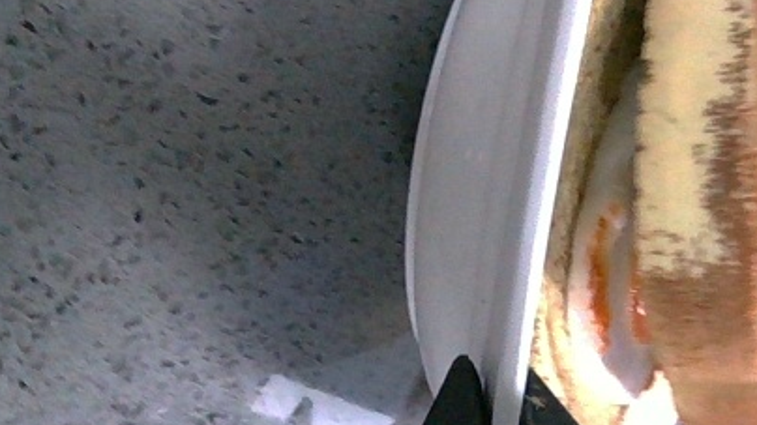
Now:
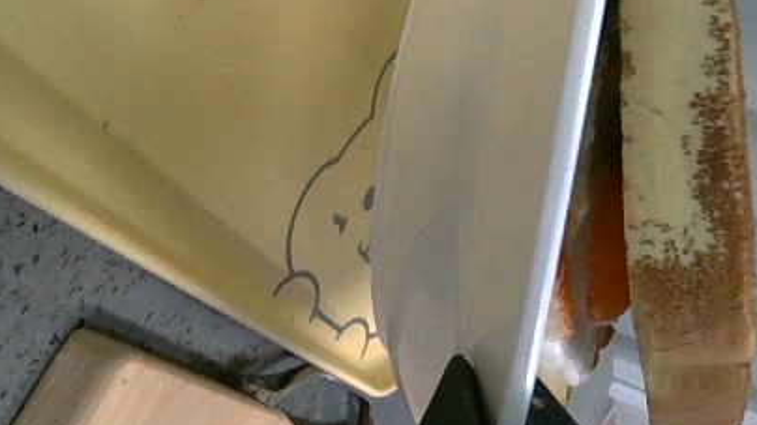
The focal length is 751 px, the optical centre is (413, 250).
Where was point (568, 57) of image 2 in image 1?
moved
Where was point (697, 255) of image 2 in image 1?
moved
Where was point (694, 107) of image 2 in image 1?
moved
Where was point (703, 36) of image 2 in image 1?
moved
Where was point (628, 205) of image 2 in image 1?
moved
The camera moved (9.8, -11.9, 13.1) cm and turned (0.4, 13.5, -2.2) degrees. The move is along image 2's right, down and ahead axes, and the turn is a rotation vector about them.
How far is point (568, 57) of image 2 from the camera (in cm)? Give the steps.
In image 1: it moved, so can't triangulate
Estimated depth ≈ 8.0 cm
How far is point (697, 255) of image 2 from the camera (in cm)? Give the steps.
In image 1: it moved, so can't triangulate
Estimated depth ≈ 9.8 cm
